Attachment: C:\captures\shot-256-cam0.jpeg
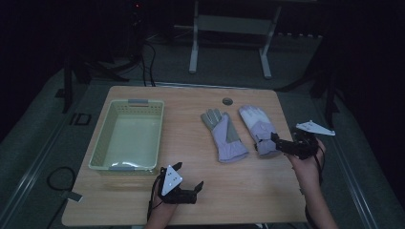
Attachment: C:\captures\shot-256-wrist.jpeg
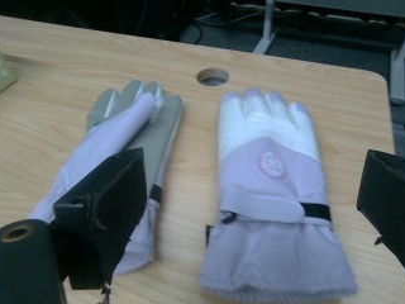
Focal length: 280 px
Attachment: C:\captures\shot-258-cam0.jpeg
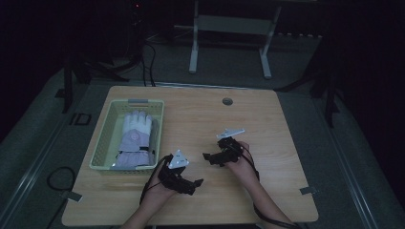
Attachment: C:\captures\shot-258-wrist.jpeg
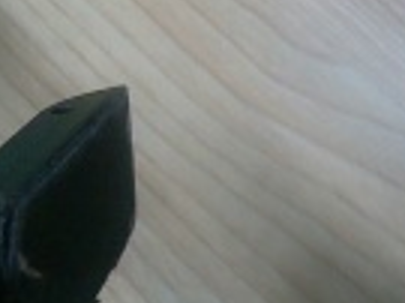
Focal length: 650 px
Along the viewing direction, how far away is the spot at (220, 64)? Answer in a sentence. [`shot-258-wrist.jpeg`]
The spot at (220, 64) sits 6.3 inches from the camera.

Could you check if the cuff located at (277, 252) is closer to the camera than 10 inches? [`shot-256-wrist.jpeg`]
yes

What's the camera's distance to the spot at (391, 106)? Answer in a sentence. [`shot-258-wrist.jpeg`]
The z-distance from the camera to the spot at (391, 106) is 5.6 inches.

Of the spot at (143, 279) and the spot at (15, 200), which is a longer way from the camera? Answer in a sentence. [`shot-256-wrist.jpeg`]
Given the spot at (143, 279) and the spot at (15, 200), the farther one from the lens is the spot at (15, 200).

